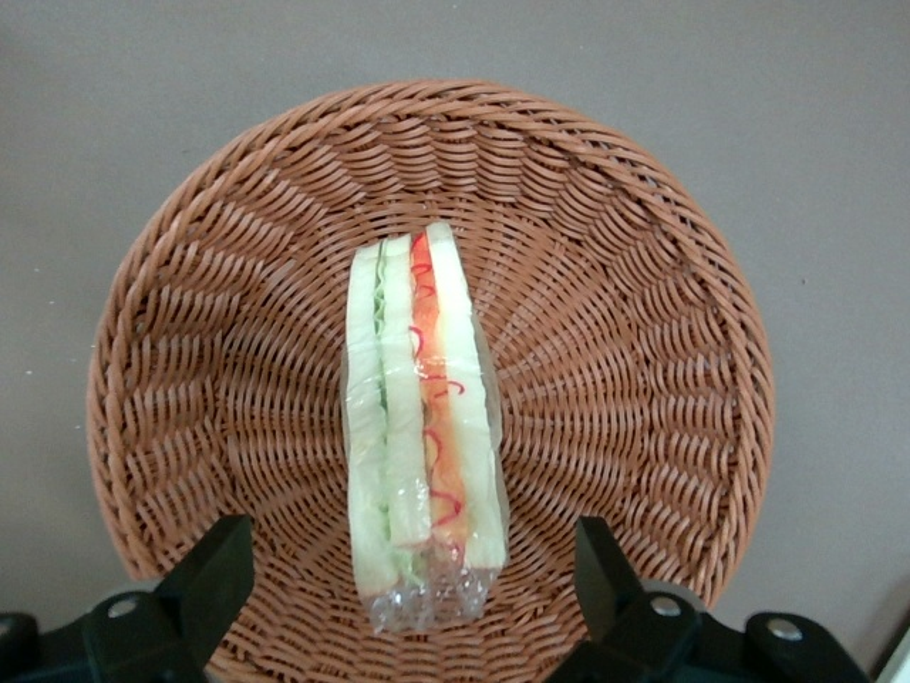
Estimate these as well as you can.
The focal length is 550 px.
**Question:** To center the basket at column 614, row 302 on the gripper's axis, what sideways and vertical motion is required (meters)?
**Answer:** 0.091 m right / 0.056 m up

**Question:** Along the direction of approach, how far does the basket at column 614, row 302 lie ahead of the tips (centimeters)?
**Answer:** Roughly 12.2 cm

